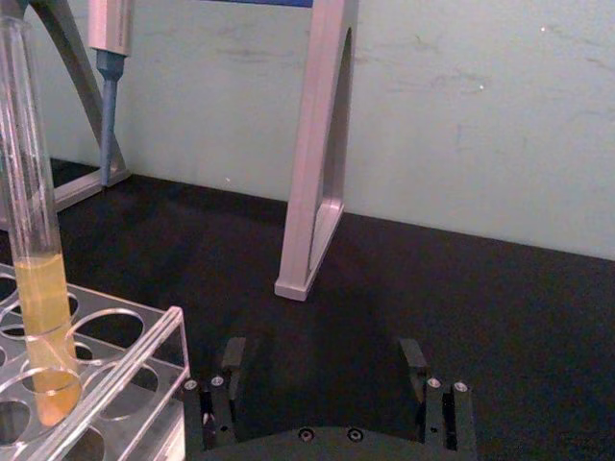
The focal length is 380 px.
1. Depth to the tube located at (x=29, y=241), please. (Unit: centimeters)
15.5
2. Find the difference in distance from the camera, point (x=177, y=48) versus point (x=310, y=363). (Unit: centimeters)
17.0
3. Let me know how far beyond point (x=302, y=379) point (x=223, y=102) sits along the viewing direction. (Unit: centimeters)
19.6
4. Of point (x=604, y=358) and point (x=181, y=216), which is a longer way from the camera?
point (x=181, y=216)
5. If I'm looking through this camera, how far away is point (x=356, y=76) in centimeters?
37.9
